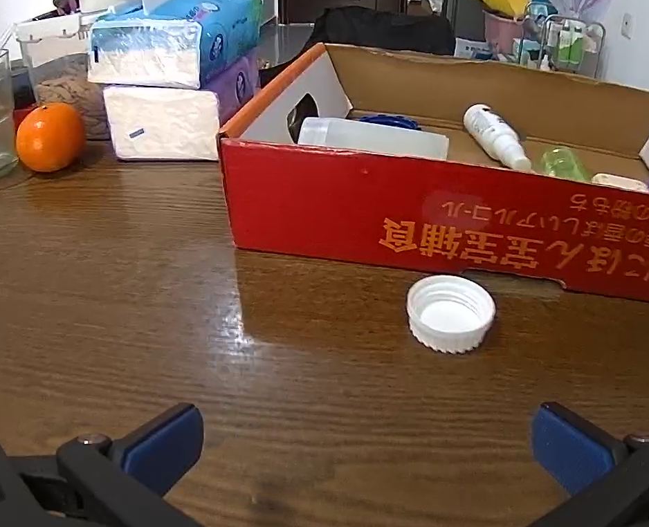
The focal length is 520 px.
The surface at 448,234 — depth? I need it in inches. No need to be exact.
10
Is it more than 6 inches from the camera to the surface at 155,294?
Yes
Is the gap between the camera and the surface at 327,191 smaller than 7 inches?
No
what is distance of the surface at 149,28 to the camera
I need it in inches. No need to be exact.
13
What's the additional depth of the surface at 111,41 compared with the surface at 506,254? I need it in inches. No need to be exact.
3
